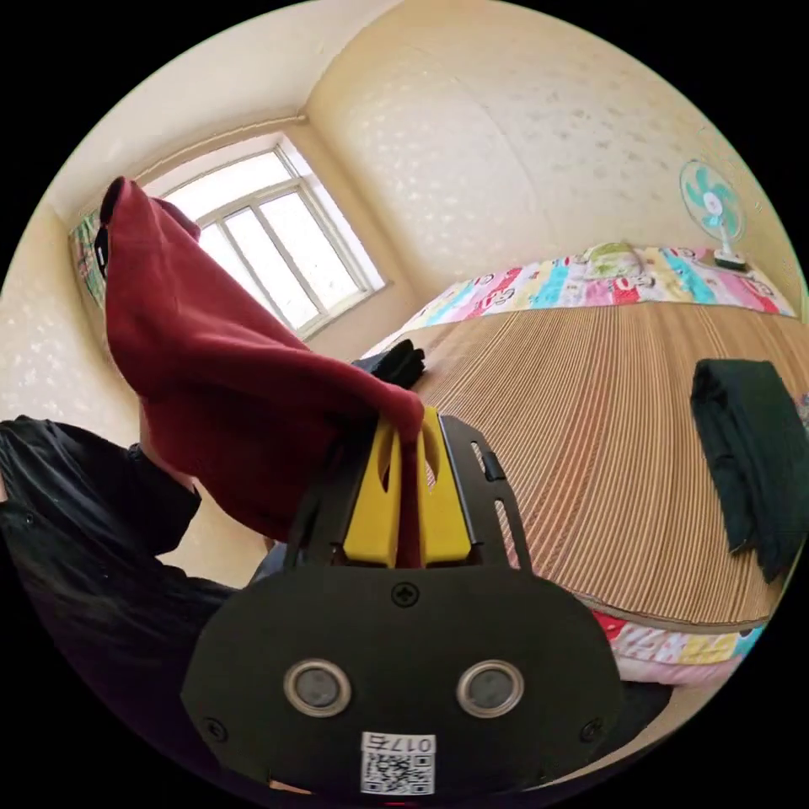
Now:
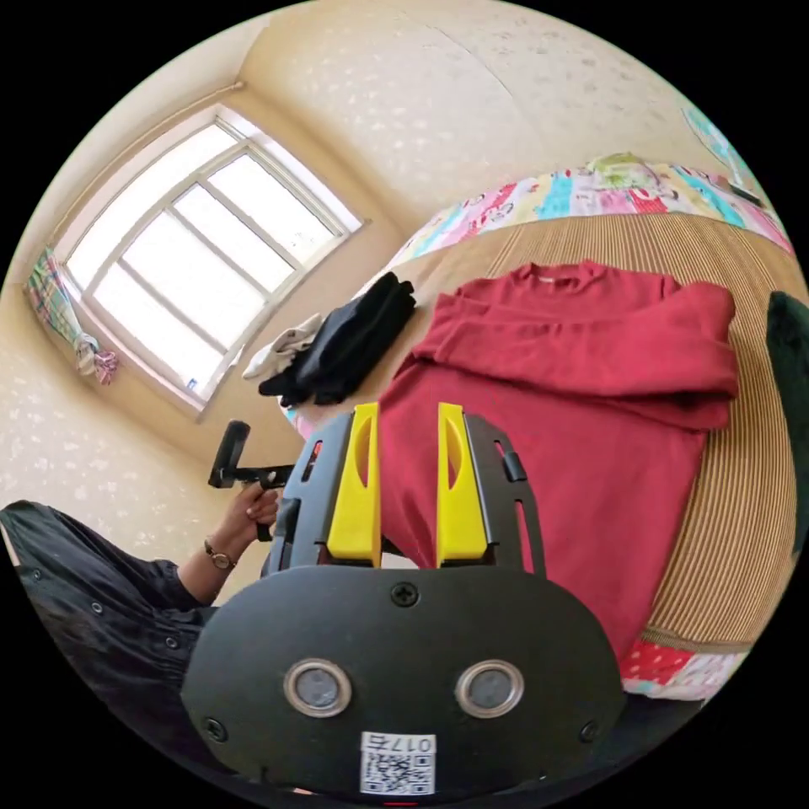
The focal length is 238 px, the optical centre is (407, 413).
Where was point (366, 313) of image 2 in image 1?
[386, 369]
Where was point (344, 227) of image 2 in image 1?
[369, 283]
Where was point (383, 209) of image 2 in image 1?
[405, 273]
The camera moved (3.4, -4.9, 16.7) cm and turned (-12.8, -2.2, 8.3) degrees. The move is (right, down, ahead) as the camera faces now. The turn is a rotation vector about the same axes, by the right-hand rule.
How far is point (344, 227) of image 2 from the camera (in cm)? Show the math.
Same point in image 1: (369, 283)
Lens distortion: too large to triangulate
Depth ≈ 152.0 cm
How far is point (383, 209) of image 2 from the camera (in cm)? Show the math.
Same point in image 1: (405, 273)
Lens distortion: too large to triangulate
Depth ≈ 157.5 cm
